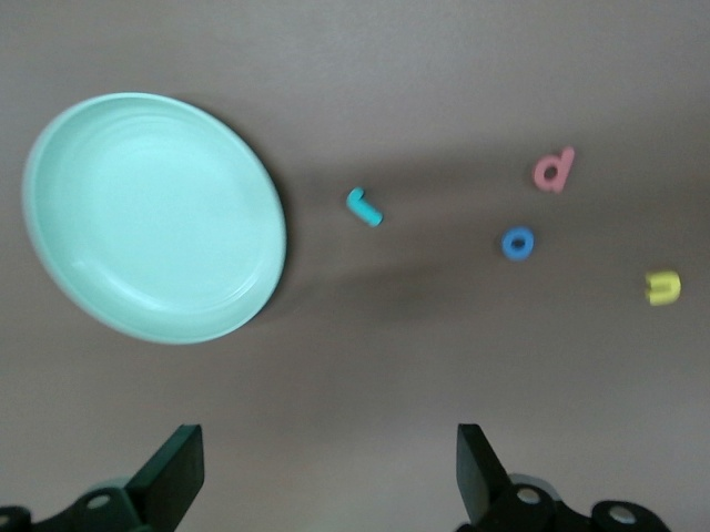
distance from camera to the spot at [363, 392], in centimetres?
40.5 centimetres

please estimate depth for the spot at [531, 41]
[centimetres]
29.4 centimetres

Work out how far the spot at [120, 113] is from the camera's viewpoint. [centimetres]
30.5 centimetres

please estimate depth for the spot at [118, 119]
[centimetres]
30.9 centimetres

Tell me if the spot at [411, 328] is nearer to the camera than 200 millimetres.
No

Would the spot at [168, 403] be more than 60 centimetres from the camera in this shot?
No

